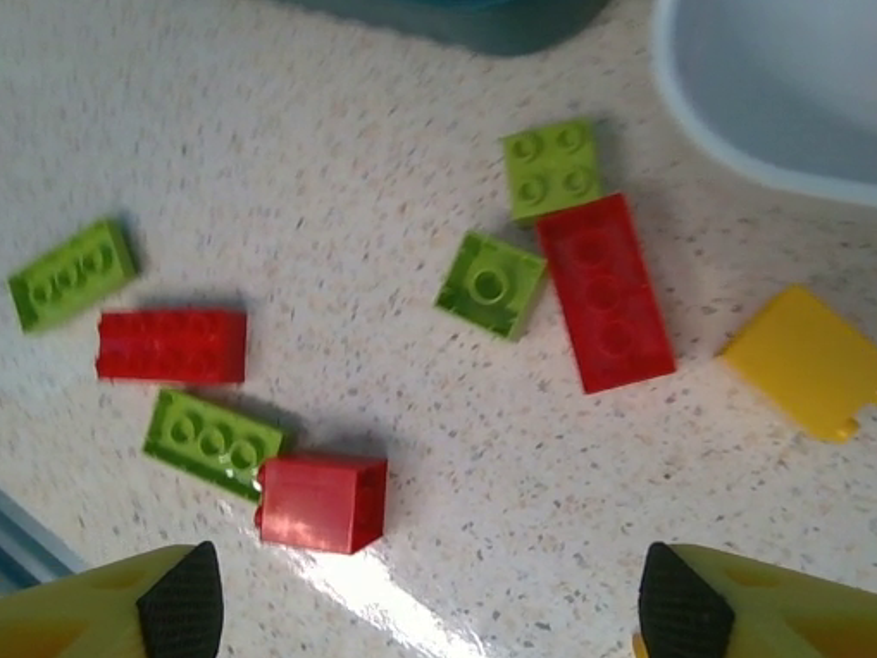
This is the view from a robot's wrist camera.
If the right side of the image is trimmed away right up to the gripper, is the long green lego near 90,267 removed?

no

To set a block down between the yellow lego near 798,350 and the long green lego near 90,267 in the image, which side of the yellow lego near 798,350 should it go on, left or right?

left

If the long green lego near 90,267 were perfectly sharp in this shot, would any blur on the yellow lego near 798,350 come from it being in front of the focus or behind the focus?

in front of the focus

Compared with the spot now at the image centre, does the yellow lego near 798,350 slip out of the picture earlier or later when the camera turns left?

earlier

